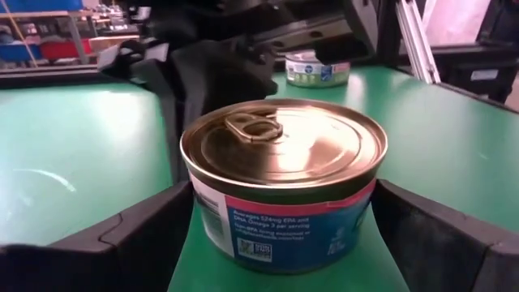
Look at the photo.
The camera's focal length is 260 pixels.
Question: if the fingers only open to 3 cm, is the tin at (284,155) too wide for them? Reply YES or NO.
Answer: YES

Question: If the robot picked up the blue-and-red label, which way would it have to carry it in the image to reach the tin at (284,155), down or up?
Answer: up

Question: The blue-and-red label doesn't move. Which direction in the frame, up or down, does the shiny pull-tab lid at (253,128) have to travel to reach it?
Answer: down

